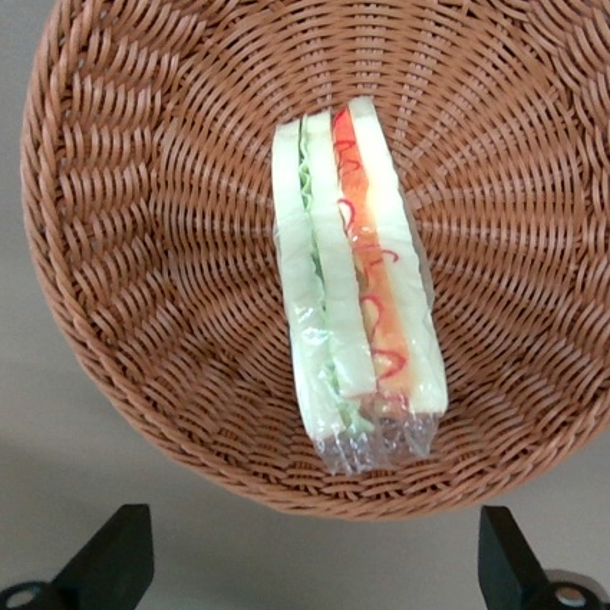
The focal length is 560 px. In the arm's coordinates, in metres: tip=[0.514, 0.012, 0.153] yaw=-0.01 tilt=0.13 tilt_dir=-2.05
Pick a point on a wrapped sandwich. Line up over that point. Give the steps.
Wrapped sandwich: at (353, 292)
Where the gripper would land: (329, 469)
Offset right in the picture ≈ 0.007 m
Offset up in the picture ≈ 0.057 m
Picture right, in the arm's axes = (cos(yaw), sin(yaw)) = (cos(-0.01), sin(-0.01)) = (1.000, -0.010)
Picture up, in the arm's axes = (-sin(yaw), cos(yaw)) = (0.010, 1.000)
Move = offset right · picture right + offset up · picture up = 0.007 · (1.000, -0.010) + 0.057 · (0.010, 1.000) = (0.008, 0.057) m
Goal = tip + move = (0.514, 0.012) + (0.008, 0.057) = (0.522, 0.069) m
Distance to move = √(0.008² + 0.057²) = 0.058 m
Already lined up (within 0.02 m)? 0.058 ≥ 0.02, so no
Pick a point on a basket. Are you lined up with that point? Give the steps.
Basket: at (560, 270)
Where the gripper would land: (329, 469)
Offset right in the picture ≈ 0.105 m
Offset up in the picture ≈ 0.049 m
Picture right, in the arm's axes = (cos(yaw), sin(yaw)) = (cos(-0.01), sin(-0.01)) = (1.000, -0.010)
Picture up, in the arm's axes = (-sin(yaw), cos(yaw)) = (0.010, 1.000)
Move = offset right · picture right + offset up · picture up = 0.105 · (1.000, -0.010) + 0.049 · (0.010, 1.000) = (0.105, 0.048) m
Goal = tip + move = (0.514, 0.012) + (0.105, 0.048) = (0.619, 0.060) m
Distance to move = √(0.105² + 0.048²) = 0.115 m
Lined up (within 0.02 m)? 0.115 ≥ 0.02, so no
